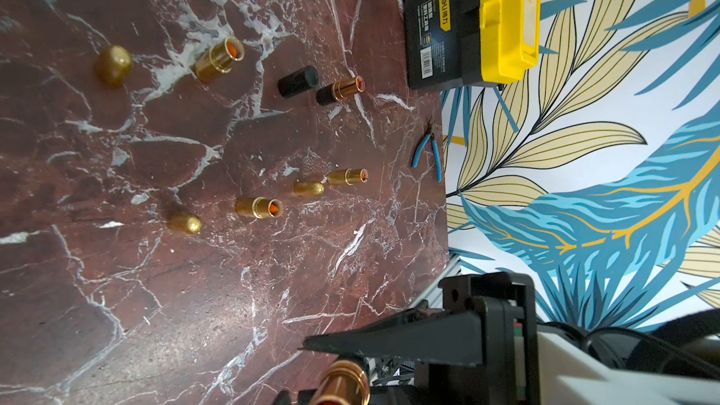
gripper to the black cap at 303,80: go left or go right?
left
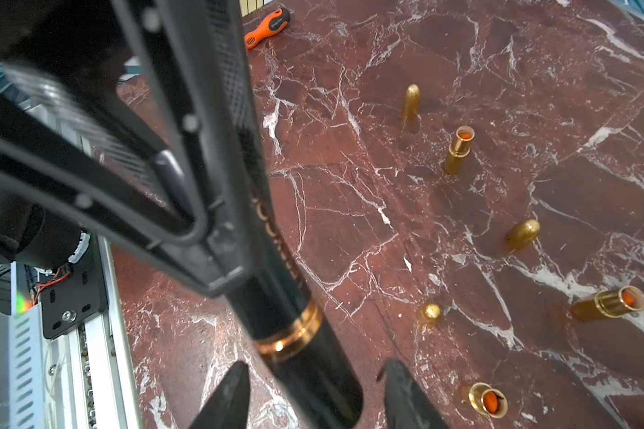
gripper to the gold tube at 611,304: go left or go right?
right
